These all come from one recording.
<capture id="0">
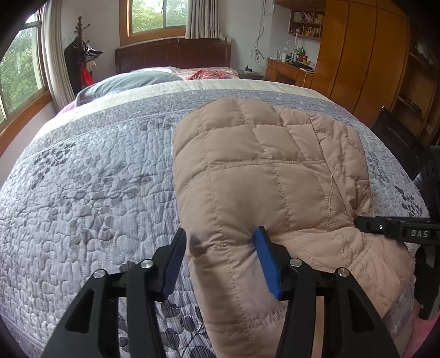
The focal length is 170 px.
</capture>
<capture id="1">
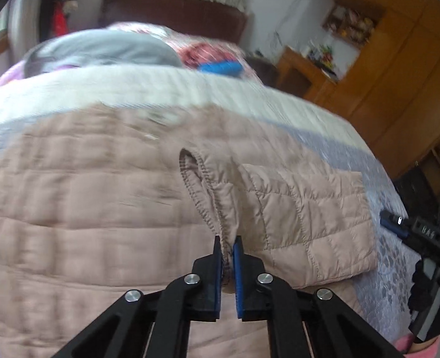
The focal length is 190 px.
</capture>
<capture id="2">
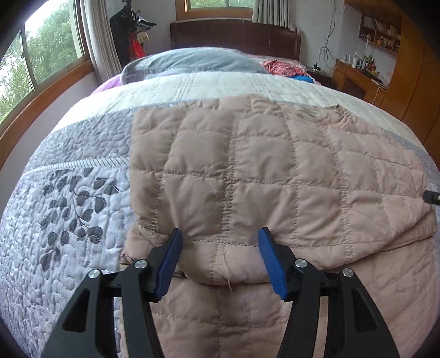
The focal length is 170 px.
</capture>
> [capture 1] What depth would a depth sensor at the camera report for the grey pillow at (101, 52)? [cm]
48.9 cm
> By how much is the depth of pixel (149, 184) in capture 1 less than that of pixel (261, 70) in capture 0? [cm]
217.6 cm
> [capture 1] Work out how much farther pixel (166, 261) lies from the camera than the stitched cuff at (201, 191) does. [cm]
3.3 cm
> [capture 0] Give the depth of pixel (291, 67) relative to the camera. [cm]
180.8 cm
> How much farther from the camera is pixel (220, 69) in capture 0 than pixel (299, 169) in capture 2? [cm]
189.5 cm
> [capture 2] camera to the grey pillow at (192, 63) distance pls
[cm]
57.2 cm
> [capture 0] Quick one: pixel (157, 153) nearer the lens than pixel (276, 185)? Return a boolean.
false
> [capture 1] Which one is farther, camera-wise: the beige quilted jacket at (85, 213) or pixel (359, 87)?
pixel (359, 87)
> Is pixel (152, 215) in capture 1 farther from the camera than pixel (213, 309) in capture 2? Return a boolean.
true
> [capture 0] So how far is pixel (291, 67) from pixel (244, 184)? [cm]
261.0 cm
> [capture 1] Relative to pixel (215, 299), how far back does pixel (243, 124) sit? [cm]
26.7 cm
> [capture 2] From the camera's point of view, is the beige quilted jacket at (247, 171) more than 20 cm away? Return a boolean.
false
